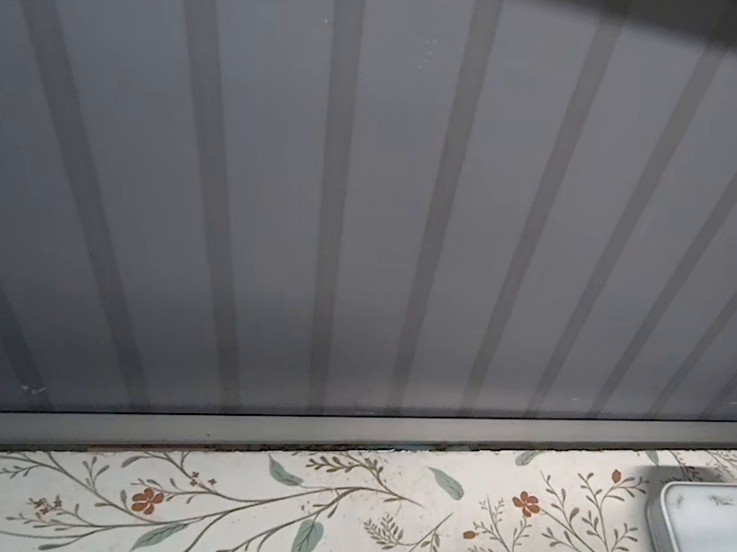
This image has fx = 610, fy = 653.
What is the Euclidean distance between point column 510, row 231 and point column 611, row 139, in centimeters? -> 7.3 cm
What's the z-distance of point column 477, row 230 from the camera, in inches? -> 13.8 in
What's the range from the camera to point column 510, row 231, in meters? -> 0.350 m
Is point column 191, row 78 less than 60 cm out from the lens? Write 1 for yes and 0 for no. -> 1
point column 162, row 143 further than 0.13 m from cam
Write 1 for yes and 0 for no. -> 1
